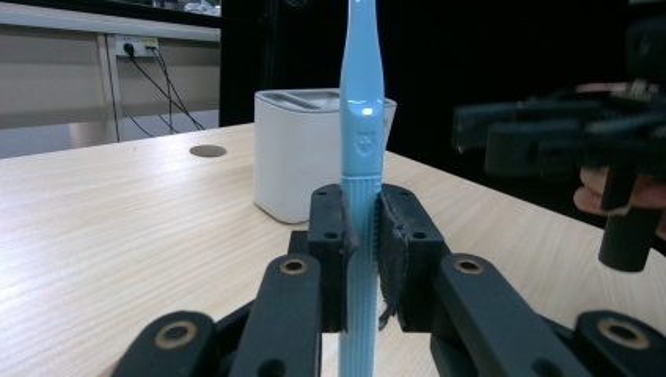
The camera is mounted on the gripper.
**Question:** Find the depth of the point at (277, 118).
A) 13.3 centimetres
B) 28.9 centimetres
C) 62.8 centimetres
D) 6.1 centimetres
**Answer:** B

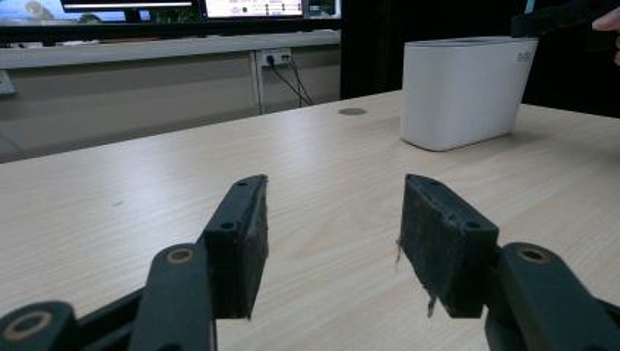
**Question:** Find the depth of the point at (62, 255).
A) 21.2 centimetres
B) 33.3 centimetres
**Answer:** A

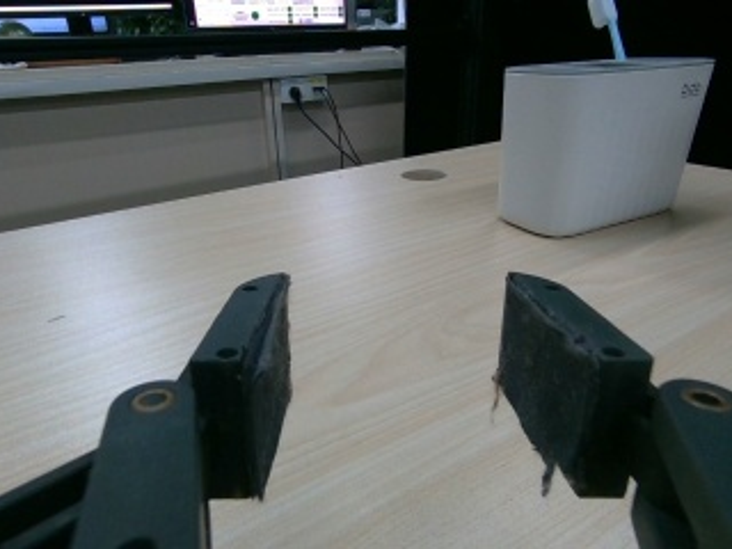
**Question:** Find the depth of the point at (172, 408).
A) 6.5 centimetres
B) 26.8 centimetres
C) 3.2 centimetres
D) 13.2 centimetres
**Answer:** A

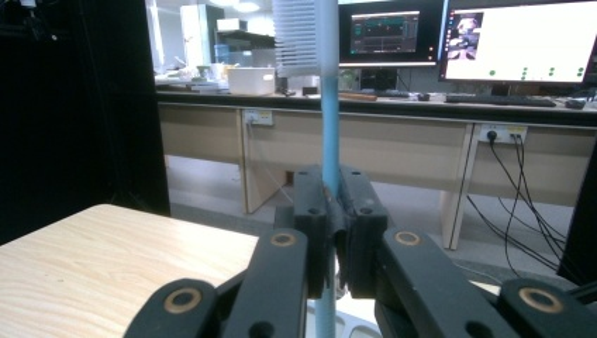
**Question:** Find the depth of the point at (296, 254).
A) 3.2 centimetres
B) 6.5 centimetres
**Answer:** B

